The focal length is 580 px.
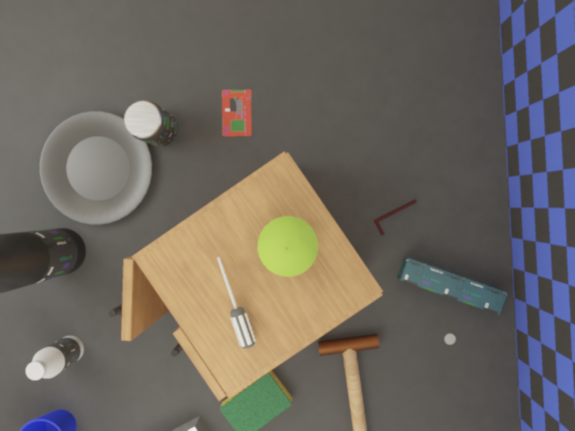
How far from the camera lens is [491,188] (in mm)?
1066

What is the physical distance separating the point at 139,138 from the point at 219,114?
0.559 ft

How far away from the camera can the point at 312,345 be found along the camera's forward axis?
1081 millimetres

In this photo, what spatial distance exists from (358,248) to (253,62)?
39.7 cm

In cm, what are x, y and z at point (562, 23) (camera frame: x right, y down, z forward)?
(38.7, -27.1, 81.2)

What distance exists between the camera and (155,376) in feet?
3.577

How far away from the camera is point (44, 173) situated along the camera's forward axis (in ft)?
3.521

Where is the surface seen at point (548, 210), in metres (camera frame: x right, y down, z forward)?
(0.405, -0.008, 0.893)

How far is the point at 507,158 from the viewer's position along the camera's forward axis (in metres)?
1.061

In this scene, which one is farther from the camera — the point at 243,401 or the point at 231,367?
the point at 243,401

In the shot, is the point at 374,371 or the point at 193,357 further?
the point at 374,371

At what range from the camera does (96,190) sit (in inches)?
42.62

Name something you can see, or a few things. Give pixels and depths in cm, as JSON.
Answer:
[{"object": "hammer", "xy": [351, 370], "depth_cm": 105.4}, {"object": "sponge", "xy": [256, 404], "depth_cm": 105.1}, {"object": "plate", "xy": [95, 168], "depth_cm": 108.2}, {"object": "screwdriver", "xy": [239, 317], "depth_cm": 80.2}]

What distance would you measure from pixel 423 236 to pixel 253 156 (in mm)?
351

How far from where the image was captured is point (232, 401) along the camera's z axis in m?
1.052

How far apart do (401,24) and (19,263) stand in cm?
76.9

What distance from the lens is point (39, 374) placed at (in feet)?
3.112

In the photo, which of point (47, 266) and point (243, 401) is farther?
point (243, 401)
